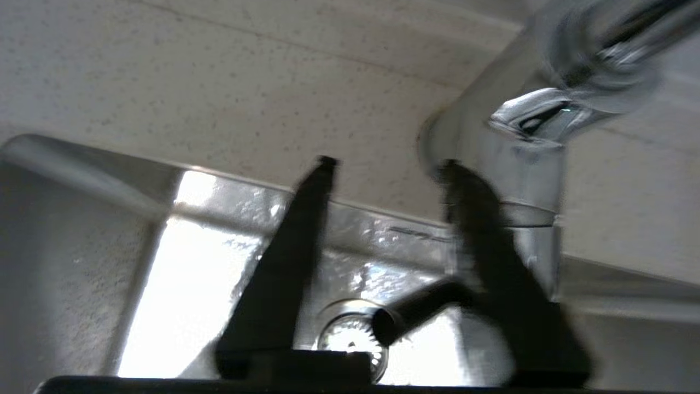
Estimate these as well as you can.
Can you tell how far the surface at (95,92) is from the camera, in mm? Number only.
188
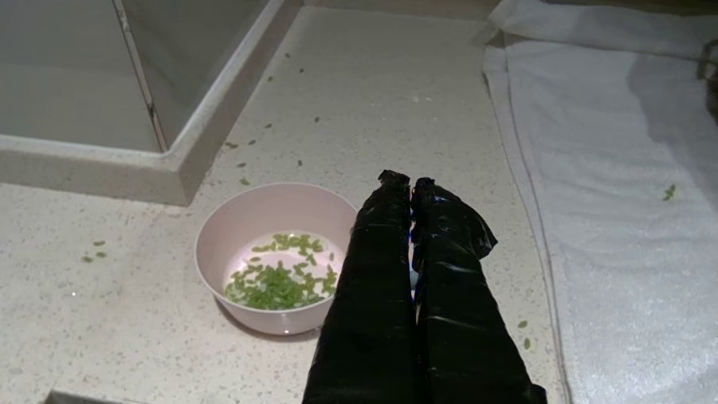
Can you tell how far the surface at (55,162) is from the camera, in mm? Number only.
437
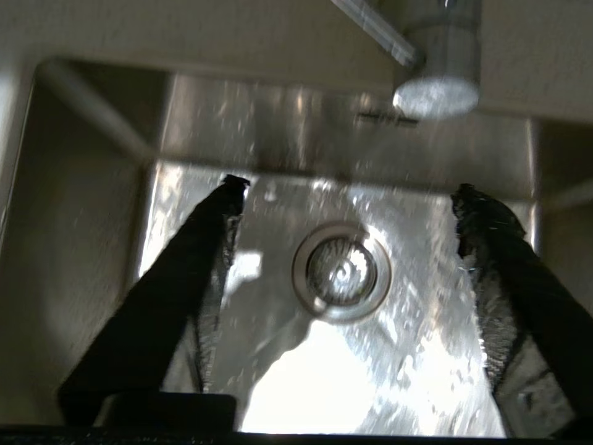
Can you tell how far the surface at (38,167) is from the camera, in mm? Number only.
279
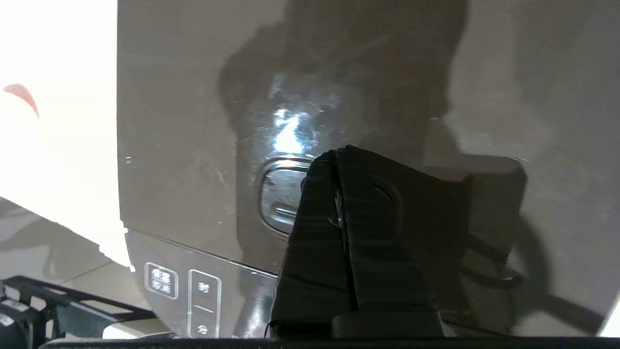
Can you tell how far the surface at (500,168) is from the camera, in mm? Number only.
112
